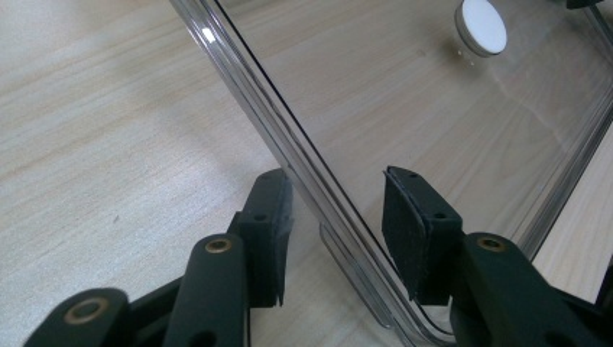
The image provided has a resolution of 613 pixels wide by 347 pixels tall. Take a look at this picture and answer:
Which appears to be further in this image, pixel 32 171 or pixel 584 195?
pixel 584 195

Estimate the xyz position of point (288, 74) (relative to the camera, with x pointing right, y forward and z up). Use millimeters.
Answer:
(-9, 151, 48)

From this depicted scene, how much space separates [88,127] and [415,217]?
0.115m

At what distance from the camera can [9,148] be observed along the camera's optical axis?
0.102 meters

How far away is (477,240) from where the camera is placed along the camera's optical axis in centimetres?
7.0

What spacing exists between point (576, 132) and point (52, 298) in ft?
0.945

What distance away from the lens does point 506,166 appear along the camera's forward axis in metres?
0.176

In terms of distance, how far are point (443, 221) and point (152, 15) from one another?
145mm

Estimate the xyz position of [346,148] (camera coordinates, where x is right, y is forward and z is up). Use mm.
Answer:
(18, 145, 12)

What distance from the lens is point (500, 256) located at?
65 millimetres

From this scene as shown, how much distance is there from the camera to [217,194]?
0.390 feet

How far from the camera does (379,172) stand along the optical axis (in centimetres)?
14.6

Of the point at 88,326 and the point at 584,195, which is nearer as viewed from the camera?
the point at 88,326

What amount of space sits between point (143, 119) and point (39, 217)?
4.7 cm

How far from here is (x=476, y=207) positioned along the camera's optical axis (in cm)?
15.7

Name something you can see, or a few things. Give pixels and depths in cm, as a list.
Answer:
- knob (483, 23): 17.3 cm

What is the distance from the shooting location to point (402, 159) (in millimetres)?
154

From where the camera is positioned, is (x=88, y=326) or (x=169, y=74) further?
(x=169, y=74)
